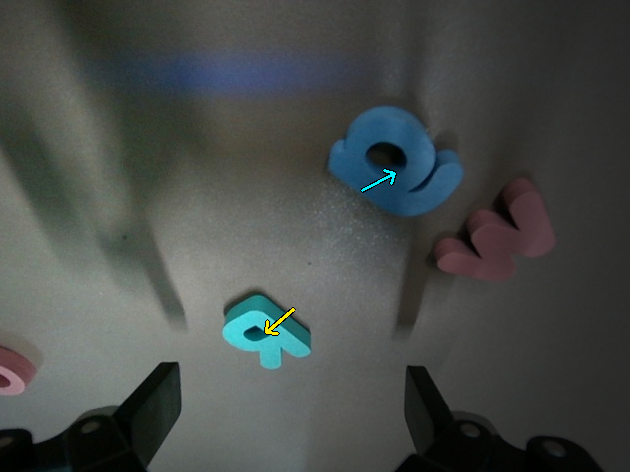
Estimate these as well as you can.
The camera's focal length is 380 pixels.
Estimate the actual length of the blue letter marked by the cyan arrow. 3 centimetres.
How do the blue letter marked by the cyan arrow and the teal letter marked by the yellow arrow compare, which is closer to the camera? The blue letter.
